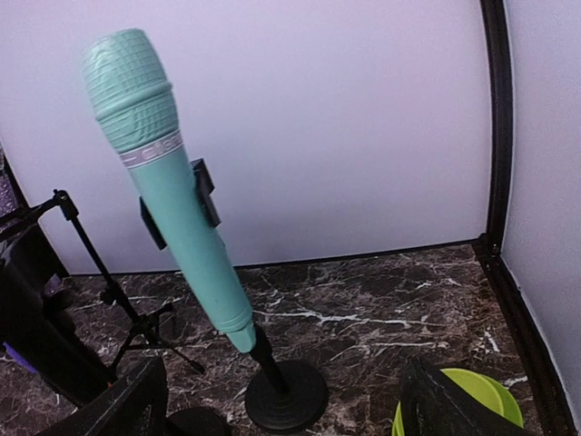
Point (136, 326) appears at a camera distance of 44.1 centimetres.
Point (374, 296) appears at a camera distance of 48.2 centimetres.
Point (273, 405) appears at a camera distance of 34.0 centimetres.
